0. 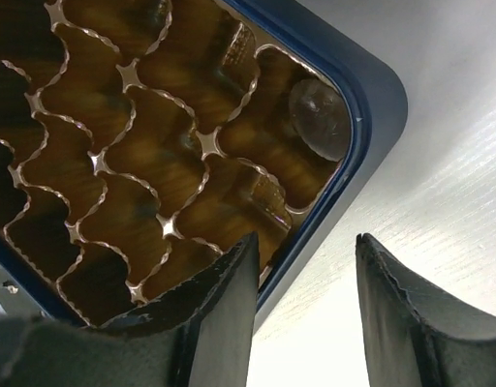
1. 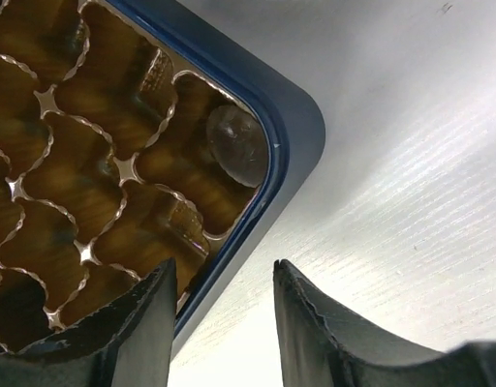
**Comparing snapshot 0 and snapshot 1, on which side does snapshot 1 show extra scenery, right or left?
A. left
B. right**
B

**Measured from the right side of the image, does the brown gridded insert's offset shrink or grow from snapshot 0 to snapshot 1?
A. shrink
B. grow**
B

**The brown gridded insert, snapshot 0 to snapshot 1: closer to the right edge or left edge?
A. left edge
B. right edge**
A

